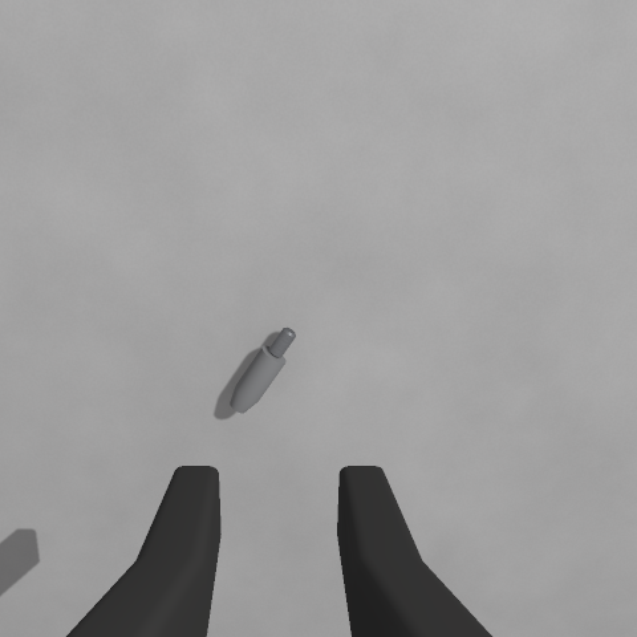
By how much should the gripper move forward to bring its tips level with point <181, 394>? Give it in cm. 11
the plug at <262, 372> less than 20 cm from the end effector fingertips yes
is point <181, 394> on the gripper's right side no
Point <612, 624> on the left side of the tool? no
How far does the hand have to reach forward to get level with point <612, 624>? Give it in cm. 12
